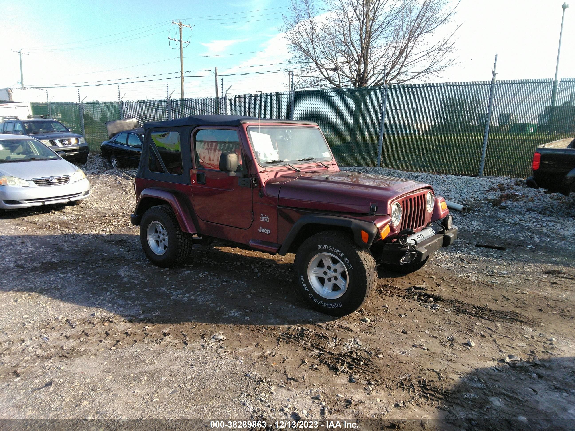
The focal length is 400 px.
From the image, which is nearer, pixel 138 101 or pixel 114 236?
pixel 114 236

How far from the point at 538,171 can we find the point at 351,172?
4405 millimetres

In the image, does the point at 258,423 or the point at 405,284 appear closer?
the point at 258,423

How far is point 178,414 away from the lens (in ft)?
8.56

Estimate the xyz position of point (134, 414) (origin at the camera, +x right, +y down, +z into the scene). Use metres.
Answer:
(-1.00, 1.30, 2.61)

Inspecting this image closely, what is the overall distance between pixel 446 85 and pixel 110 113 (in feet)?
55.1

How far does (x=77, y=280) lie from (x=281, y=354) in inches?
119

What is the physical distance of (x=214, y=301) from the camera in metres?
4.36

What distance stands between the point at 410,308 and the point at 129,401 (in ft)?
9.09

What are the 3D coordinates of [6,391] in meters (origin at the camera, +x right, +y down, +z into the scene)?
(-2.00, 1.25, 2.85)

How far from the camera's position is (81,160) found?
15.2m

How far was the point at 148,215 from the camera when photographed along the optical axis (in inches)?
210

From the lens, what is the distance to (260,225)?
437 cm

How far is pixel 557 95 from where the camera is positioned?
10.5 meters

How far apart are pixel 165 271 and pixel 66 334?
66.2 inches

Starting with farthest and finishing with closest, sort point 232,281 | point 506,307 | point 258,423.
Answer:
point 232,281 → point 506,307 → point 258,423

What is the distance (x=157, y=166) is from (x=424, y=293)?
375 centimetres

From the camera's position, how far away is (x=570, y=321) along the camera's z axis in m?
3.86

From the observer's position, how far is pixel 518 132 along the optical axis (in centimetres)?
1089

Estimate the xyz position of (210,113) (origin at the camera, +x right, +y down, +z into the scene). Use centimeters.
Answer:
(-322, -428, 1673)

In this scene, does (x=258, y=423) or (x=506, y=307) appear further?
(x=506, y=307)

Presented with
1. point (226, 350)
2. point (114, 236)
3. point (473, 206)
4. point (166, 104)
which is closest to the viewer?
point (226, 350)

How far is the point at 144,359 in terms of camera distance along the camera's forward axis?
3.25 m
